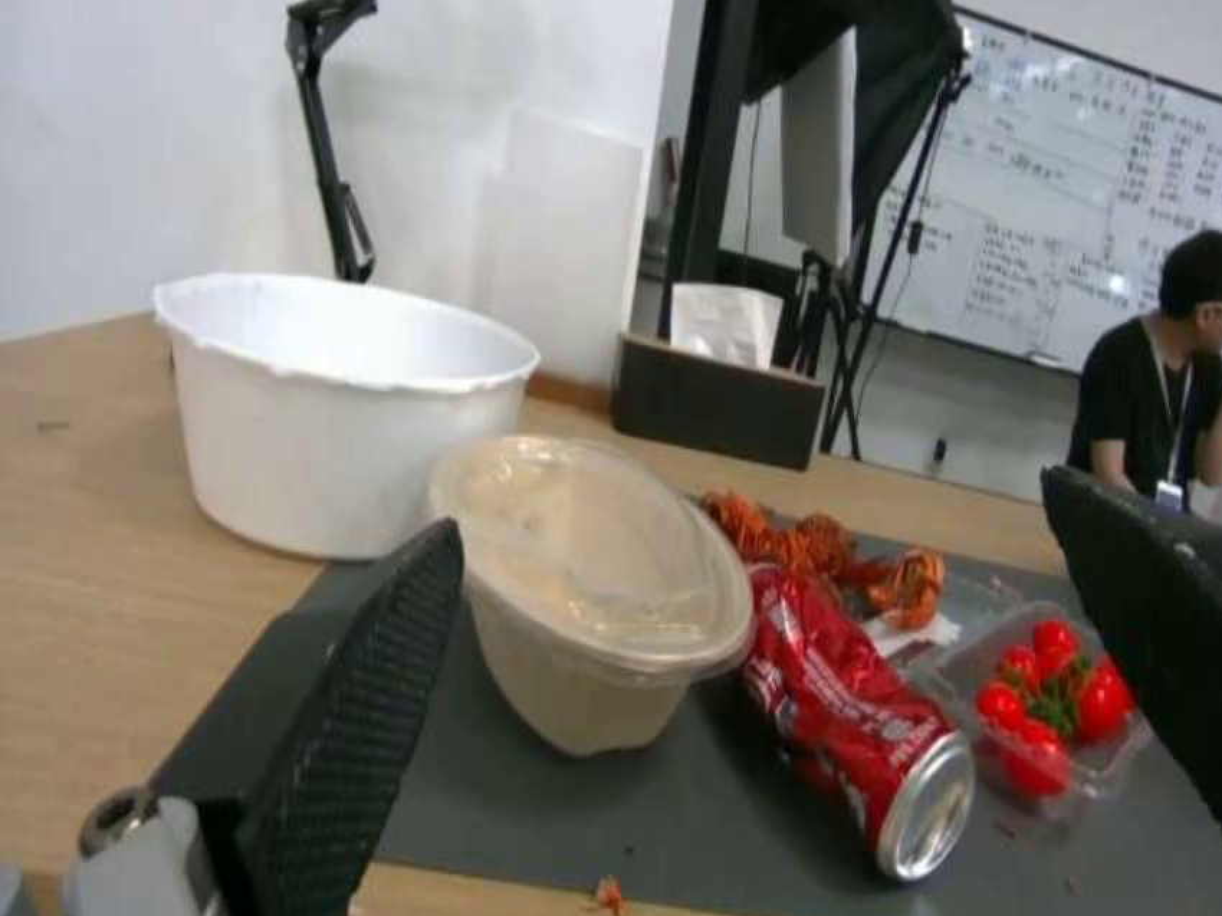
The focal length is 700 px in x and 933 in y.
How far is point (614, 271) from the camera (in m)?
0.794
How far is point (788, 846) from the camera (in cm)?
29.9
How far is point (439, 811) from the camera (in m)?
0.273
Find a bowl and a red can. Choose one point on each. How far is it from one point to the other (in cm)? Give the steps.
Bowl: pixel (597, 659), depth: about 25.8 cm
Red can: pixel (864, 738), depth: about 29.4 cm
Difference across the image: about 11.3 cm
Depth difference = 29.4 - 25.8 = 3.6 cm
Distance = sqrt(difference across the image^2 + depth difference^2) = sqrt(11.3^2 + 3.6^2) = 11.9 cm
